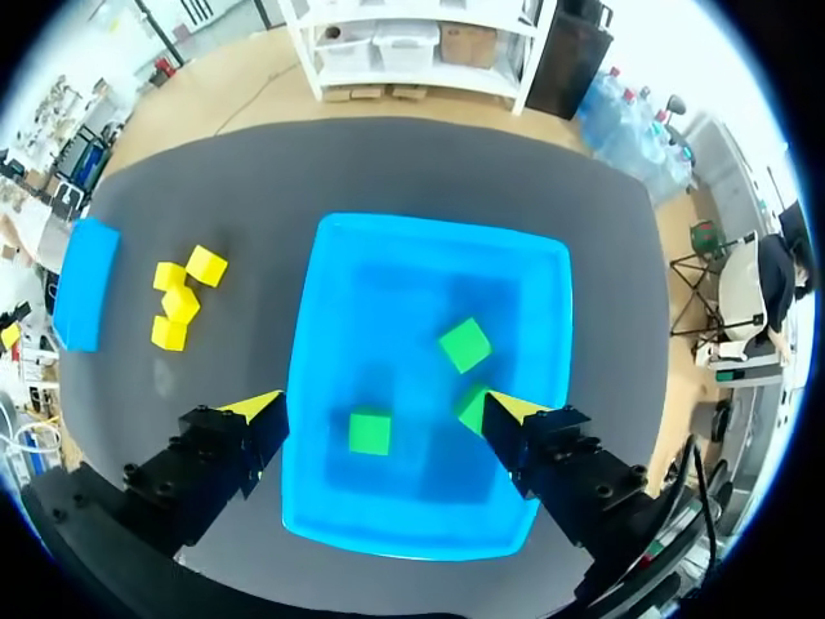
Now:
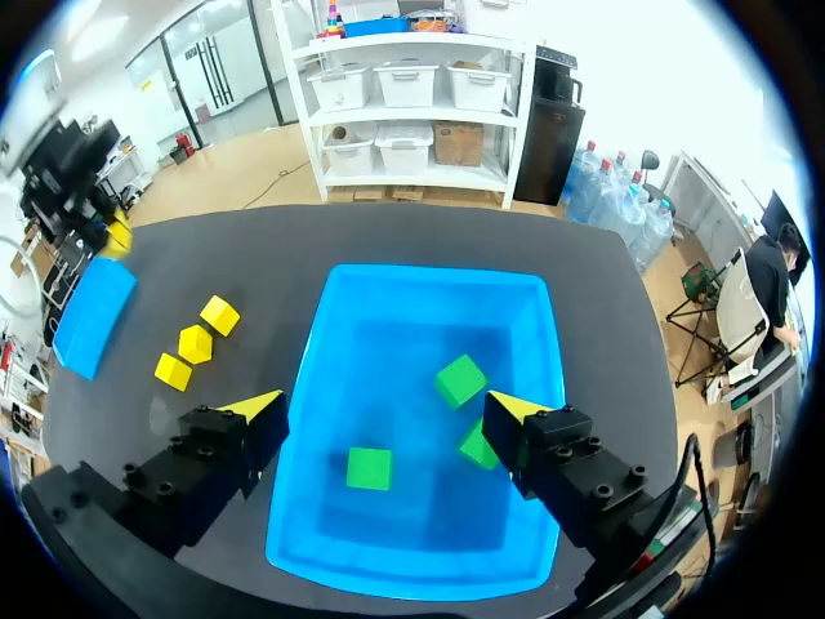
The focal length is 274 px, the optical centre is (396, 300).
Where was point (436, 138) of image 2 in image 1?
[443, 38]
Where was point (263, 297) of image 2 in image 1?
[250, 239]
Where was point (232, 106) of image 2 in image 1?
[213, 20]
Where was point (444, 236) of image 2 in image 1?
[453, 163]
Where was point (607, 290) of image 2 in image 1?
[625, 250]
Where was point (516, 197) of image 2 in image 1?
[528, 105]
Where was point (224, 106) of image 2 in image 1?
[204, 21]
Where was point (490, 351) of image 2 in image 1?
[498, 310]
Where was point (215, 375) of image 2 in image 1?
[209, 332]
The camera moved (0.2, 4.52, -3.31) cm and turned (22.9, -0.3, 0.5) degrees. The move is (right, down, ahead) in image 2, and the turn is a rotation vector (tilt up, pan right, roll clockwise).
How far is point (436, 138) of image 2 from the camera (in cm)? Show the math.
Same point in image 1: (443, 38)
Lens distortion: too large to triangulate
Estimated depth: about 130.0 cm
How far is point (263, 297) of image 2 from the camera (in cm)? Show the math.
Same point in image 1: (250, 239)
Lens distortion: too large to triangulate
Estimated depth: about 29.4 cm
